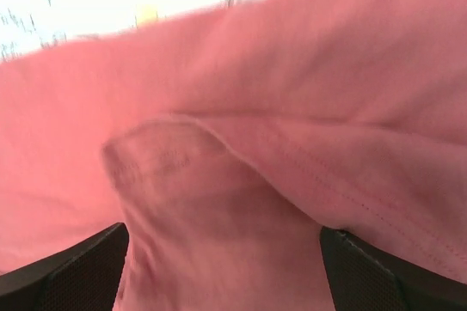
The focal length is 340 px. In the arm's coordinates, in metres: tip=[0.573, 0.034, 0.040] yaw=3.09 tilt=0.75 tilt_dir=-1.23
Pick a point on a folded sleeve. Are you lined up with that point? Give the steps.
Folded sleeve: at (235, 226)
Spot straight below the gripper: (238, 217)
Offset right in the image ≈ -0.002 m
Offset up in the image ≈ -0.005 m
Image right, in the arm's axes = (cos(yaw), sin(yaw)) = (cos(3.09), sin(3.09)) = (-0.999, 0.052)
Image up, in the arm's axes = (-sin(yaw), cos(yaw)) = (-0.052, -0.999)
Move = offset right × image right + offset up × image up = -0.002 × (-0.999, 0.052) + (-0.005) × (-0.052, -0.999) = (0.002, 0.005) m
New position = tip + move = (0.573, 0.034) + (0.002, 0.005) = (0.575, 0.039) m
Distance to move = √(0.002² + 0.005²) = 0.005 m
Lined up (within 0.02 m)? 0.005 < 0.02, so yes
